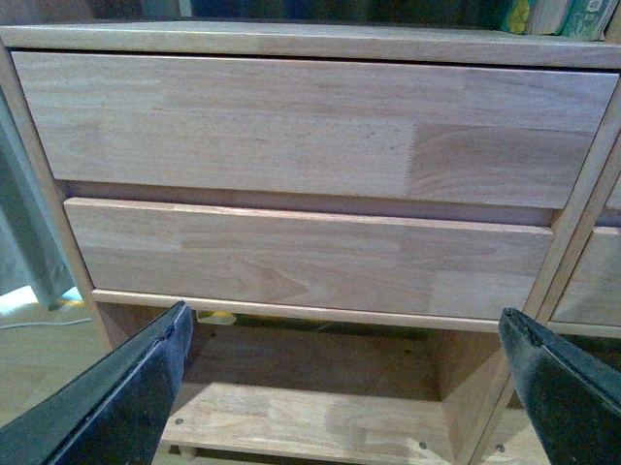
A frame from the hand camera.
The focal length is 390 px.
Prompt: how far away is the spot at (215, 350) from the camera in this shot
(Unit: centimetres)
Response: 86.8

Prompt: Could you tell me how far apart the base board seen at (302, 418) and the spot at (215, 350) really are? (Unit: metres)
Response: 0.256

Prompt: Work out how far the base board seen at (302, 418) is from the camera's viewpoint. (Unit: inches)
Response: 28.7

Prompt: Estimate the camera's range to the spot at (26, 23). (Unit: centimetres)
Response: 37.4

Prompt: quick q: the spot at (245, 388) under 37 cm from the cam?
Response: no

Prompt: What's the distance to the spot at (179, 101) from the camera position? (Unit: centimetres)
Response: 36.2

